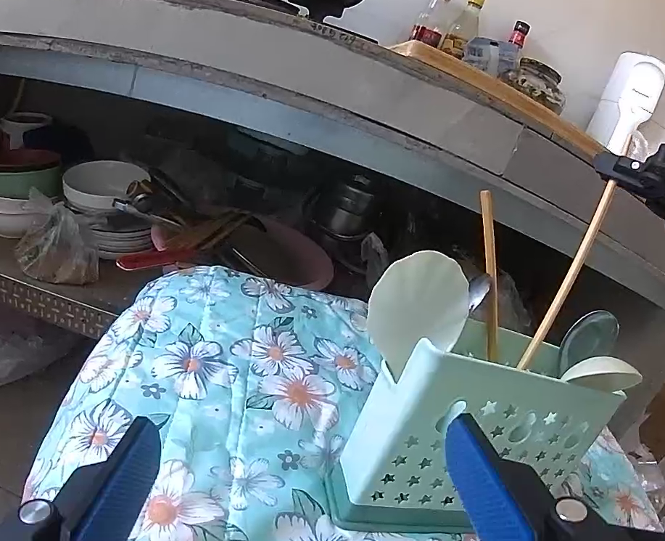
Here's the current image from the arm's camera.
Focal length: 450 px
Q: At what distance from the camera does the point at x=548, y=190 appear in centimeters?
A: 40.5 cm
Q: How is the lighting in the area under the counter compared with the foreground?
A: The area under the counter is dark and shadowy, while the foreground is well lit.
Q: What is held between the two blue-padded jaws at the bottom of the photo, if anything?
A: Nothing, the jaws are open
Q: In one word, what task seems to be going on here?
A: Organizing
